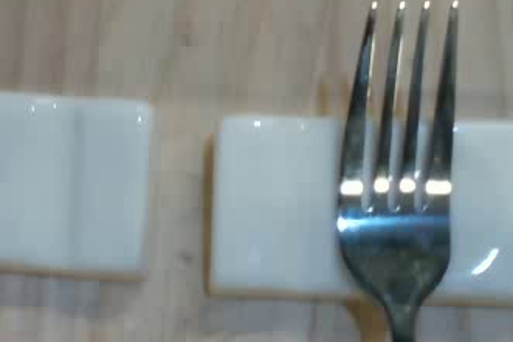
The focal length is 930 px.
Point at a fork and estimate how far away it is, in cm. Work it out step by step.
Location: (392, 209)
Edges: (347, 268), (443, 272)
Span in the image = sqrt((443 - 347)^2 + (272 - 268)^2) = 96 px
True span: about 2.2 cm
Depth = focal length * true span / span in the image = 930 * 2.2 / 96 = 21.3 cm
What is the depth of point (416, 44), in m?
0.22
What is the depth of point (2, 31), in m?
0.26
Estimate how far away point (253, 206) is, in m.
0.23
